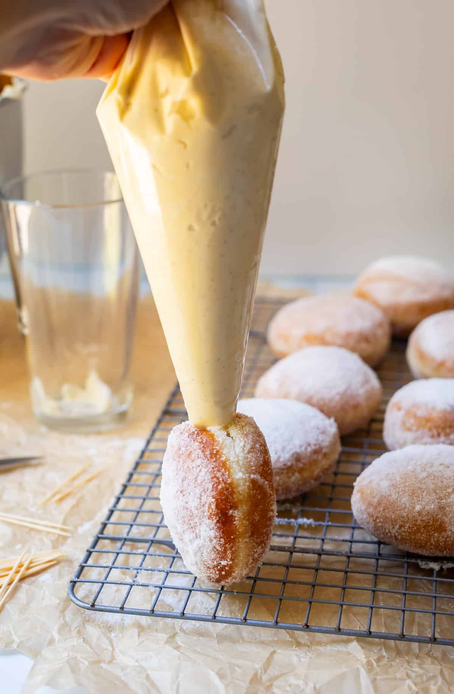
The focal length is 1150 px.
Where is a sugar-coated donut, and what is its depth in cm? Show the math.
Position in the image: (218, 497)
Endpoints: (214, 427), (226, 584)
Span in the image = √((226 − 214)² + (584 − 427)²) = 157 px
True span ≈ 8.0 cm
Depth = focal length × true span ÷ span in the image = 1150 × 8.0 ÷ 157 = 58.6 cm
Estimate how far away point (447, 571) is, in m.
0.63
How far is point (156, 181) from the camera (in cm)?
50.8
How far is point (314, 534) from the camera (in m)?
0.67
